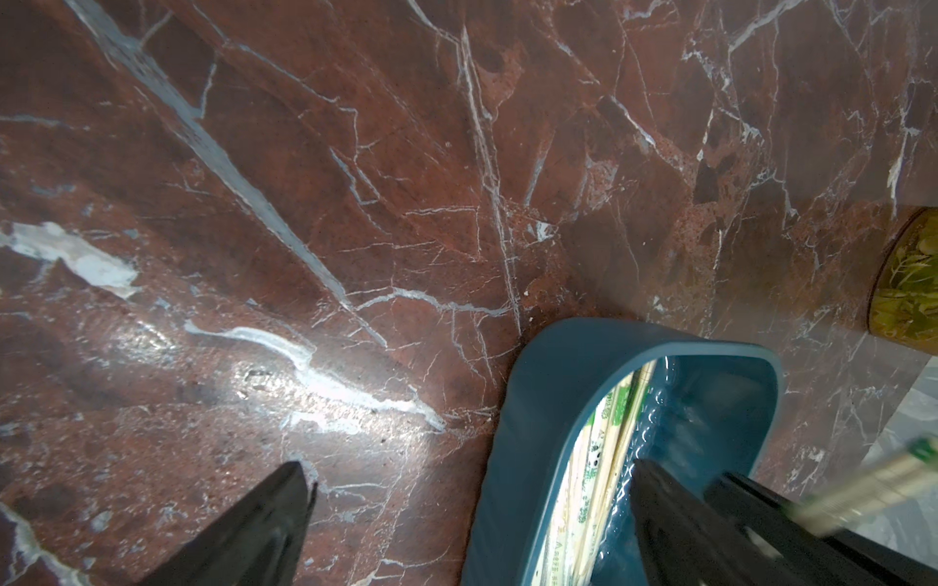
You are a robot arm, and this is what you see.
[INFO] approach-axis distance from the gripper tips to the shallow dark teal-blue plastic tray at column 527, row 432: 51 mm.
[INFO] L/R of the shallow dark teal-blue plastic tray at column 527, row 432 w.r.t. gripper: Right.
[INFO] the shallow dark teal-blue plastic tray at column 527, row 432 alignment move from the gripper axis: 29 mm to the right, then 41 mm down.
